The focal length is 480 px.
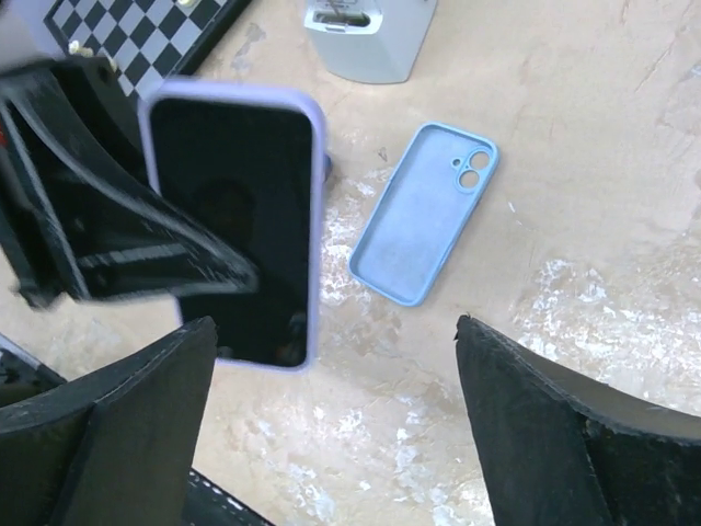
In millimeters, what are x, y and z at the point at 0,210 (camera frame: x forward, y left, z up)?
(185, 141, 21)

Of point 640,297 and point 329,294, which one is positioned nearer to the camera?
point 640,297

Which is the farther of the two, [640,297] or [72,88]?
[640,297]

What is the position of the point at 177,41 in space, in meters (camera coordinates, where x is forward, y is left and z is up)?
(0.554, 0.204, 0.261)

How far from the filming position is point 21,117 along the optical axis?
170 millimetres

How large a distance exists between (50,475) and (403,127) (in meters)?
0.409

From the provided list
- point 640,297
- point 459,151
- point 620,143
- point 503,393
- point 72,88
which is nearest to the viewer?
point 503,393

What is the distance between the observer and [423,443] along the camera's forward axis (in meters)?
0.374

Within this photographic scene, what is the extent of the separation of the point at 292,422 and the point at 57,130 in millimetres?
320

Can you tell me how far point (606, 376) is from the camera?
1.086ft

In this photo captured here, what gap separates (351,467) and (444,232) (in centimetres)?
21.0

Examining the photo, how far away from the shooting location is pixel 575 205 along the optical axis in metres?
0.360

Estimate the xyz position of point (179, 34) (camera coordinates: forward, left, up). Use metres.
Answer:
(0.555, 0.203, 0.269)

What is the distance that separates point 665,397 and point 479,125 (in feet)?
0.799

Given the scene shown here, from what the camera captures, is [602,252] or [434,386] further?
[434,386]

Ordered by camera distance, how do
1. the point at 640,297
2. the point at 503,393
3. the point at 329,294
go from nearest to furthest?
the point at 503,393 → the point at 640,297 → the point at 329,294

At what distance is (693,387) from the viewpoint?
12.21 inches

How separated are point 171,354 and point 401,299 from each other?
0.308m

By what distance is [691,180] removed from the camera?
1.090 feet

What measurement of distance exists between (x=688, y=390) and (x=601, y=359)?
5.2cm

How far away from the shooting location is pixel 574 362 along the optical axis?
341 millimetres

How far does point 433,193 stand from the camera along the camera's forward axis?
0.405 metres

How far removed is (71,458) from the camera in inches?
2.67
